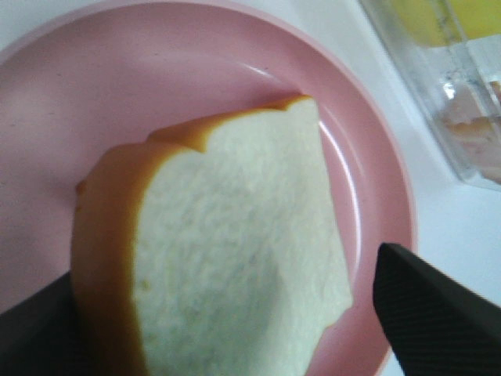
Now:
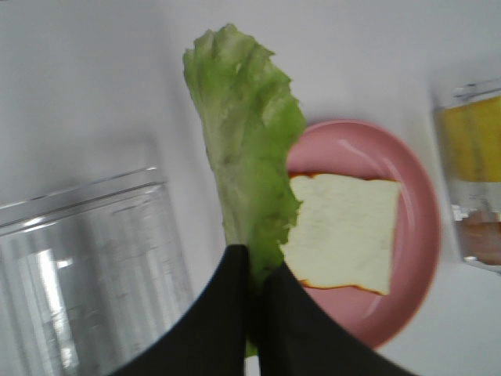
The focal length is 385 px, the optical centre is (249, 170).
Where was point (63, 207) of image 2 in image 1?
out of view
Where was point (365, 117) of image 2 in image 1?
out of view
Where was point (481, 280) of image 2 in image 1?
[495, 197]
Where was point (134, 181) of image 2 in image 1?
out of view
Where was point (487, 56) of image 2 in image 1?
out of view
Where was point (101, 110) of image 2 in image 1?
out of view
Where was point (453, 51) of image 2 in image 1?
out of view
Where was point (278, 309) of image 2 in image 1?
on the gripper
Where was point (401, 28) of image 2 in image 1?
out of view
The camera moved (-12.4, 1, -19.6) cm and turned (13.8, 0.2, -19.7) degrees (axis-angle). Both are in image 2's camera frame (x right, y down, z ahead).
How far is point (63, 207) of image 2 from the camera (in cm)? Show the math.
Match in image 1: out of view, so can't triangulate
Estimated depth ≈ 29.3 cm
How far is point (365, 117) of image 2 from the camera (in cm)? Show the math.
Match in image 1: out of view, so can't triangulate
Estimated depth ≈ 39.9 cm
